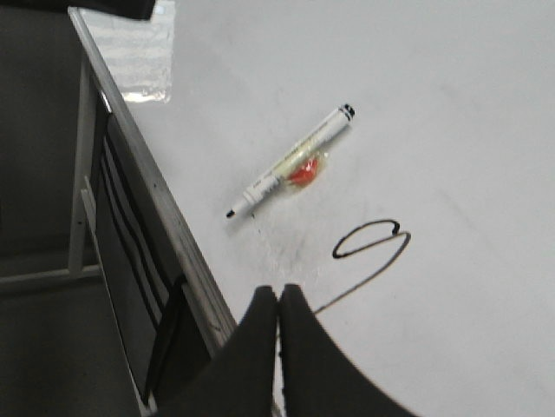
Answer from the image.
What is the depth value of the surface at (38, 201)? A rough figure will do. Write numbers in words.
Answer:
One hundred seventeen centimetres
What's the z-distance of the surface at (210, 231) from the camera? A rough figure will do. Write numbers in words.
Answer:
Thirty-eight centimetres
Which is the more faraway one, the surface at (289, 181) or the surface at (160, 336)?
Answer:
The surface at (160, 336)
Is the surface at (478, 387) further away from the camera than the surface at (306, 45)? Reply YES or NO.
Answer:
NO
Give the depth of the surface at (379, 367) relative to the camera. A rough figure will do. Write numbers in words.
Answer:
Twenty-seven centimetres
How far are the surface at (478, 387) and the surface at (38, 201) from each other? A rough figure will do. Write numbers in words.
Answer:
One hundred twenty-two centimetres
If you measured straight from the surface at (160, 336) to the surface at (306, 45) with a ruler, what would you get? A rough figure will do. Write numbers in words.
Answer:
Thirty-eight centimetres
